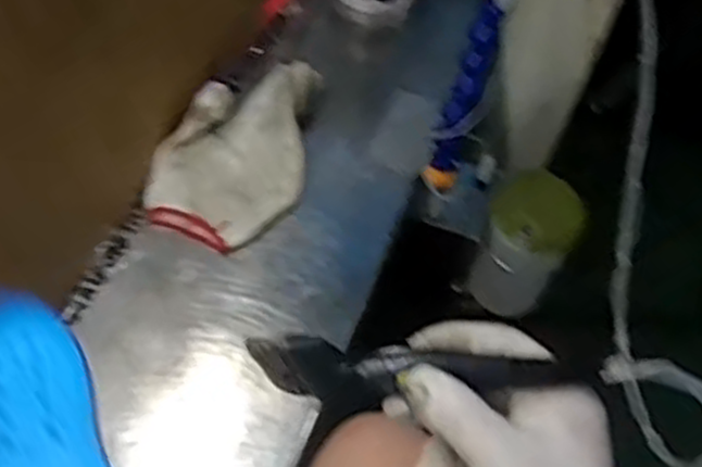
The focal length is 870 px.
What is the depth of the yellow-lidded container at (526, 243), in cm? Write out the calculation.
Edge pixels: (558, 177), (485, 311)
Actual size: about 14.0 cm
Size in the image = sqrt((558 - 485)^2 + (311 - 177)^2) = 153 px
Distance = focal length * actual size / size in the image = 870 * 14.0 / 153 = 79.6 cm
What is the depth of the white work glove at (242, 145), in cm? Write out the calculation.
Edge pixels: (224, 83), (224, 254)
Actual size: about 13.5 cm
Size in the image = 254 - 83 = 171 px
Distance = focal length * actual size / size in the image = 870 * 13.5 / 171 = 68.7 cm
